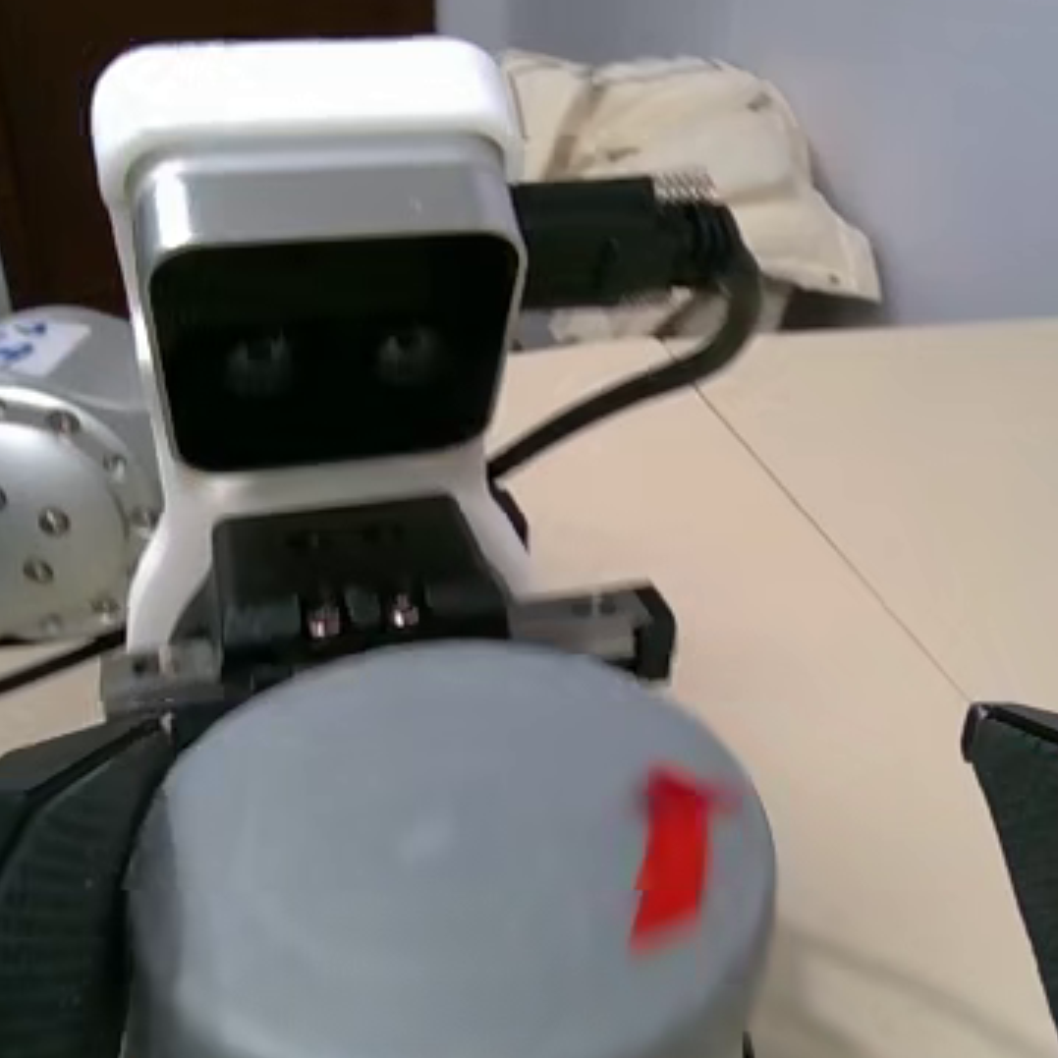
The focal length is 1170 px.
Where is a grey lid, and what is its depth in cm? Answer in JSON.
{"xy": [384, 873], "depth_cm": 8.3}
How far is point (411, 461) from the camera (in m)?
0.16
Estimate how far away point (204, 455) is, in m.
0.15
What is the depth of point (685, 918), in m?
0.08
